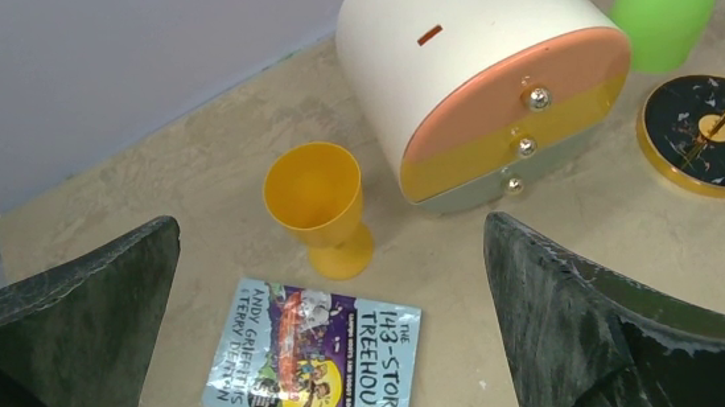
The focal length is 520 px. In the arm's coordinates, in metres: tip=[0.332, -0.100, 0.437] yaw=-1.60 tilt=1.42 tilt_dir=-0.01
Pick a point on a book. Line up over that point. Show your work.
Book: pixel (308, 360)
Going straight down, the gripper lands at: (402, 398)
Gap right in the image ≈ -0.091 m
Gap up in the image ≈ 0.036 m
Image right, in the arm's axes = (cos(yaw), sin(yaw)) = (cos(-1.60), sin(-1.60)) = (-0.029, -1.000)
Image up, in the arm's axes = (-sin(yaw), cos(yaw)) = (1.000, -0.029)
Move = gap right × image right + gap up × image up = -0.091 × (-0.029, -1.000) + 0.036 × (1.000, -0.029) = (0.039, 0.090) m
New position = tip + move = (0.332, -0.100) + (0.039, 0.090) = (0.371, -0.010) m
Distance to move = √(0.039² + 0.090²) = 0.098 m
Lined up already (within 0.02 m)? 0.098 ≥ 0.02, so no
